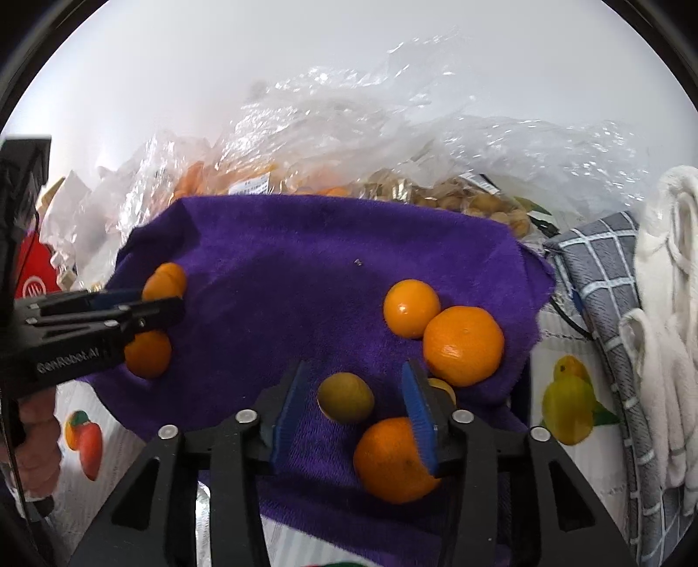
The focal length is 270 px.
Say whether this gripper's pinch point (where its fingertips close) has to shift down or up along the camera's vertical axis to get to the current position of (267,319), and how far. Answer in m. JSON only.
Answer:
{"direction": "up", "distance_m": 0.022}

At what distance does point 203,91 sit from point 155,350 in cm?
34.2

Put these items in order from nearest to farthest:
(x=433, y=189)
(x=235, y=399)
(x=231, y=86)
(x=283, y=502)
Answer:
(x=283, y=502) < (x=235, y=399) < (x=433, y=189) < (x=231, y=86)

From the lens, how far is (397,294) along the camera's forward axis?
0.489 feet

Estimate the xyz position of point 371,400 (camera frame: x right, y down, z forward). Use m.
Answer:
(0.008, 0.050, 0.123)

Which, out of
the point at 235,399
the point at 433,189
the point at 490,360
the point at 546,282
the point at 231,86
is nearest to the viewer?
the point at 490,360

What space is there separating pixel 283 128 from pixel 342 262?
0.505 feet

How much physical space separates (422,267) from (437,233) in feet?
0.091

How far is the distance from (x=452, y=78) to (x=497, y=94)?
0.136 ft

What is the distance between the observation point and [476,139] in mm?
150

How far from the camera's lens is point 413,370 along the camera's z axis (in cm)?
9.9

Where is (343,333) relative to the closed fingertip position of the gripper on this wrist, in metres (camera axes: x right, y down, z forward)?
(-0.008, -0.014, 0.035)

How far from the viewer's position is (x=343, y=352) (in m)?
0.156

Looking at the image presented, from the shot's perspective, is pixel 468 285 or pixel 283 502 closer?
pixel 283 502

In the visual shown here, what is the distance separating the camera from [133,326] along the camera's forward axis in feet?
0.355

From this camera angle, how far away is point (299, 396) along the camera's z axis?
3.62 inches

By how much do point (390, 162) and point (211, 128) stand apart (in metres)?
0.271

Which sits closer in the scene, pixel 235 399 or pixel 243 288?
pixel 235 399

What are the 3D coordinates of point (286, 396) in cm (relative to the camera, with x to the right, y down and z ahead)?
(-2.3, 3.4, 8.5)

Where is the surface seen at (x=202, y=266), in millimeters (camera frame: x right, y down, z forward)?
(-137, -27, 215)

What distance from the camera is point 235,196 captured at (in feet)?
0.739

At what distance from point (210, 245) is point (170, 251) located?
0.048m

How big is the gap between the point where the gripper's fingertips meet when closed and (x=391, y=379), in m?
0.025

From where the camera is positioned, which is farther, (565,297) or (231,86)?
(231,86)

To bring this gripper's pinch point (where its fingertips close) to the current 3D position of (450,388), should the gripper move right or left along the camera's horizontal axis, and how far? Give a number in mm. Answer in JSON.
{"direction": "right", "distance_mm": 46}

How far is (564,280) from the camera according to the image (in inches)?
6.74

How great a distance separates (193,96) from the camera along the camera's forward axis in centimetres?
25.0
